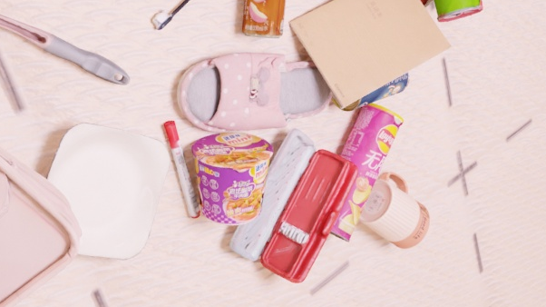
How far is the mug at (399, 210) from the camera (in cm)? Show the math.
Opposite edges: (369, 195), (428, 229)
Actual size parallel to the image plane: about 11.2 cm
Size in pixels = sqrt((428 - 369)^2 + (229 - 195)^2) = 68 px
Focal length: about 830 px
Depth = focal length * actual size / size in pixels = 830 * 11.2 / 68 = 136.7 cm
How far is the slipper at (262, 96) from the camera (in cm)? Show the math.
Opposite edges: (175, 94), (329, 89)
Actual size parallel to the image plane: about 21.8 cm
Size in pixels = sqrt((329 - 175)^2 + (94 - 89)^2) = 154 px
Depth = focal length * actual size / size in pixels = 830 * 21.8 / 154 = 117.5 cm
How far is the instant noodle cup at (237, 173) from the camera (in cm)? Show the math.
Opposite edges: (232, 132), (232, 225)
Actual size parallel to the image plane: about 12.6 cm
Size in pixels = 225 - 132 = 93 px
Depth = focal length * actual size / size in pixels = 830 * 12.6 / 93 = 112.5 cm
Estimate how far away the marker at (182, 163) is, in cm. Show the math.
Opposite edges: (167, 120), (195, 218)
Actual size parallel to the image plane: about 13.8 cm
Size in pixels = sqrt((195 - 167)^2 + (218 - 120)^2) = 102 px
Depth = focal length * actual size / size in pixels = 830 * 13.8 / 102 = 112.3 cm
